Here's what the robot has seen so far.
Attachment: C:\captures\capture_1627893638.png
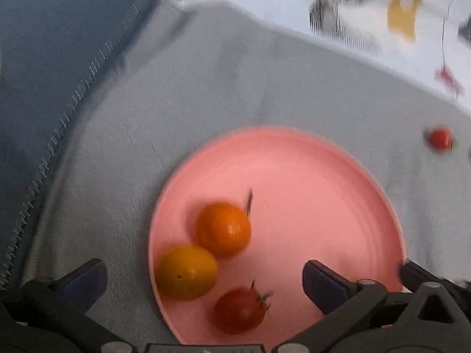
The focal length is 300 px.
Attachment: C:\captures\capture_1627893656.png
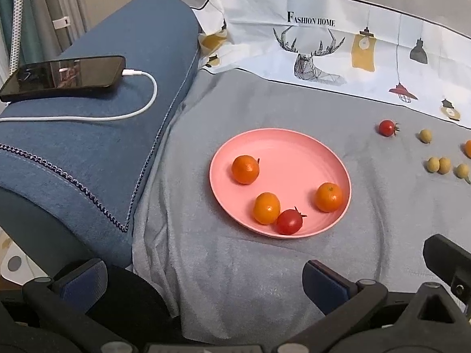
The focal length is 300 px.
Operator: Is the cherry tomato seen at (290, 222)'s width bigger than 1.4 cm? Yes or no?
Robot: yes
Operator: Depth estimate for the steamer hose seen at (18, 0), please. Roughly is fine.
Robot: 52 cm
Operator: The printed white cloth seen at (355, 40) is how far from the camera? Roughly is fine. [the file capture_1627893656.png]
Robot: 62 cm
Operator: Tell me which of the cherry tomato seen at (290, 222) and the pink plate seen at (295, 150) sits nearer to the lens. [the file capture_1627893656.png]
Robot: the cherry tomato
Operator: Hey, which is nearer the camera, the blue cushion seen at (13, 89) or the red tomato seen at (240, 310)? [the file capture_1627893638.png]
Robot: the blue cushion
